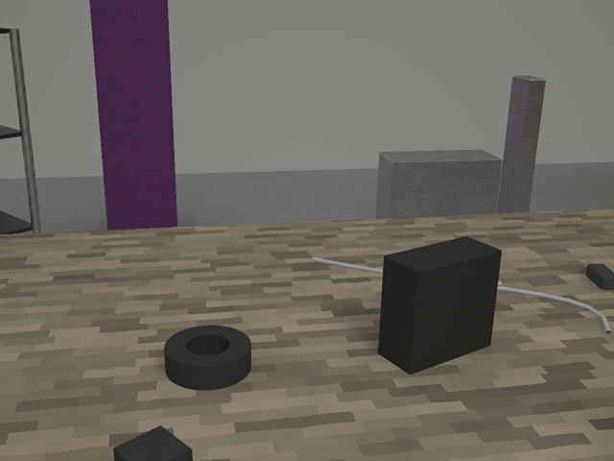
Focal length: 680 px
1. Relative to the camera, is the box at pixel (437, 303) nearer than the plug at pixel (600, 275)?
Yes.
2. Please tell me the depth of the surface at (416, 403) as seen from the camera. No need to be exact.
47 cm.
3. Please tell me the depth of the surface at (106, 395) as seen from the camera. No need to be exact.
47 cm.
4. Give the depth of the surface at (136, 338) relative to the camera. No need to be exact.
55 cm.
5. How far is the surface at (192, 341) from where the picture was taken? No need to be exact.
51 cm.
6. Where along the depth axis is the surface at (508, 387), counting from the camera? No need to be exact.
49 cm.
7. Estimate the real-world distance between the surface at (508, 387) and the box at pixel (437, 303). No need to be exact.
8 cm.
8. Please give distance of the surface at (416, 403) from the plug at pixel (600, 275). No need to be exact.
29 cm.
